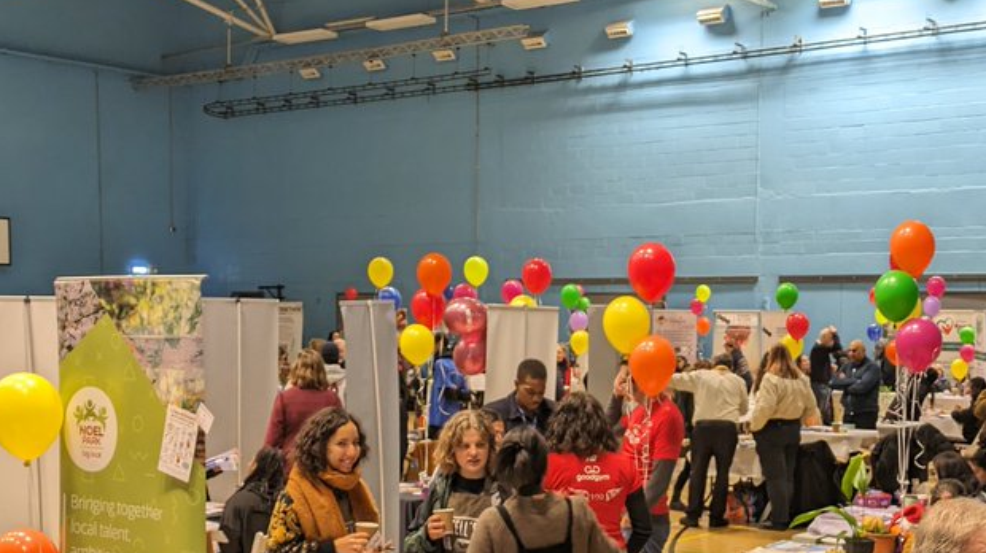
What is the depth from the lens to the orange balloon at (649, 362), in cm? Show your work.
Opposite edges: (651, 335), (651, 397)
Actual size parallel to the image plane ≈ 36.1 cm
Apparent size = 397 − 335 = 62 px
Focal length ≈ 1280 px
Distance from the camera = focal length × actual size / apparent size = 1280 × 36.1 / 62 = 745.3 cm
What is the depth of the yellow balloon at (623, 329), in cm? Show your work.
Opposite edges: (626, 295), (626, 356)
Actual size parallel to the image plane ≈ 37.7 cm
Apparent size = 356 − 295 = 61 px
Distance from the camera = focal length × actual size / apparent size = 1280 × 37.7 / 61 = 791.1 cm
